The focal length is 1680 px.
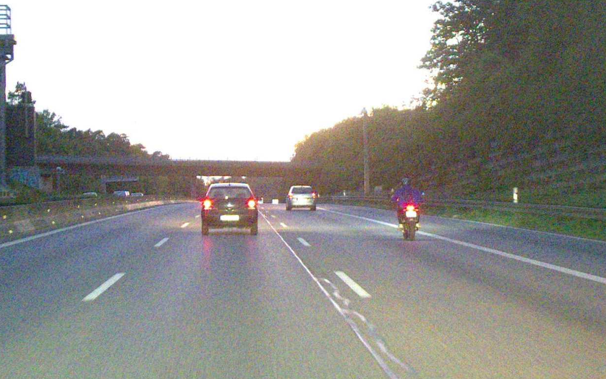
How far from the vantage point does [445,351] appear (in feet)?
47.8

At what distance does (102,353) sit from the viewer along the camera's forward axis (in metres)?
14.2

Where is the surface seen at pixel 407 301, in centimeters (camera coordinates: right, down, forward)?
(124, 133, 2016)

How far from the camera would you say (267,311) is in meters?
18.9

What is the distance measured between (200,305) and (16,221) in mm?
26026

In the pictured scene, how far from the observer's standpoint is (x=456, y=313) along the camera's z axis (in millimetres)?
18643

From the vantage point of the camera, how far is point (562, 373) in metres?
13.0

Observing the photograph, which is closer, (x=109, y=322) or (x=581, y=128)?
(x=109, y=322)

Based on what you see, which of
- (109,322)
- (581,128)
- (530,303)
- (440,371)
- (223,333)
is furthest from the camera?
(581,128)

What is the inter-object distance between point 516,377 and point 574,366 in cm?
112

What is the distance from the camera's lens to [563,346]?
15029mm

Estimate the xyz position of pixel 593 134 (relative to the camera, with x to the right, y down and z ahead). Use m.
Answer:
(12.07, -2.27, 70.23)

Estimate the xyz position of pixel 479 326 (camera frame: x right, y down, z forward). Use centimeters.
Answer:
(179, 138, 1710)

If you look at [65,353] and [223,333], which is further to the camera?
[223,333]

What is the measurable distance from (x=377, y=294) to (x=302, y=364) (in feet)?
26.6

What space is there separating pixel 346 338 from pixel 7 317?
14.0ft

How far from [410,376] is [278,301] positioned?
288 inches

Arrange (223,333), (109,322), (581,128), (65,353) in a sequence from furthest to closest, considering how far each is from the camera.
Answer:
(581,128) > (109,322) > (223,333) > (65,353)

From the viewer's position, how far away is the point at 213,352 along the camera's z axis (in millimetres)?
14389

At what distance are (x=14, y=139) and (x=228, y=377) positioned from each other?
4377cm

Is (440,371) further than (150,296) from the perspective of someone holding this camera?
No

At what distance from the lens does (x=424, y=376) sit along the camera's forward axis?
512 inches

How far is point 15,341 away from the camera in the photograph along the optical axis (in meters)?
15.4
